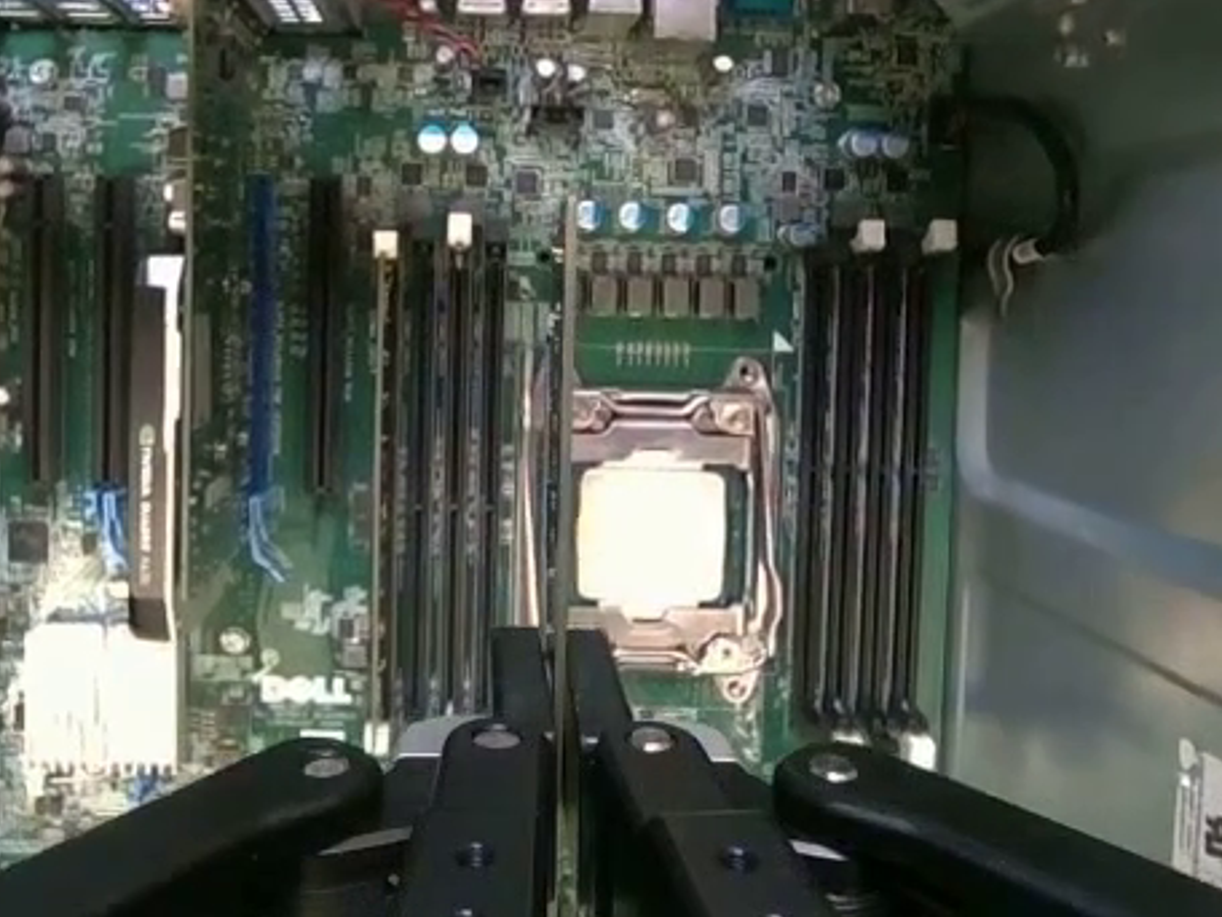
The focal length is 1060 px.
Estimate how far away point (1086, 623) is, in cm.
24.7
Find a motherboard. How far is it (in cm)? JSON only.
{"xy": [296, 363], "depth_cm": 30.8}
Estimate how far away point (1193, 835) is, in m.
0.21
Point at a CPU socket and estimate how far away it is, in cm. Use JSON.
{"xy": [676, 473], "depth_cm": 30.4}
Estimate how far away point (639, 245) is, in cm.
30.8
